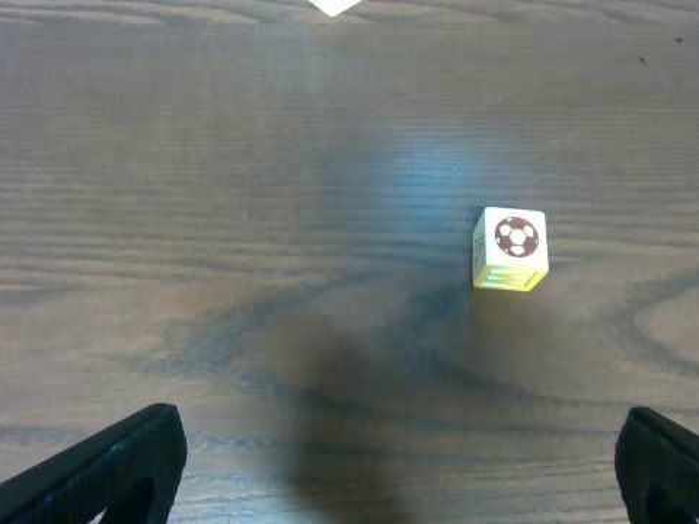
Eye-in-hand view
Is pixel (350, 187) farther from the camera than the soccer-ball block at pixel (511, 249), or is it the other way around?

Pixel (350, 187)

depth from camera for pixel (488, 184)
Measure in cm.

Approx. 26.1 cm

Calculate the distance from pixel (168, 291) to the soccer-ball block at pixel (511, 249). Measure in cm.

Approx. 16.7 cm

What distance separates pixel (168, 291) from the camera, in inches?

Approx. 9.5 in

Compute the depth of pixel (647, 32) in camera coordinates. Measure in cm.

Approx. 30.8 cm

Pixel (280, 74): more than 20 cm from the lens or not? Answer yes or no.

Yes

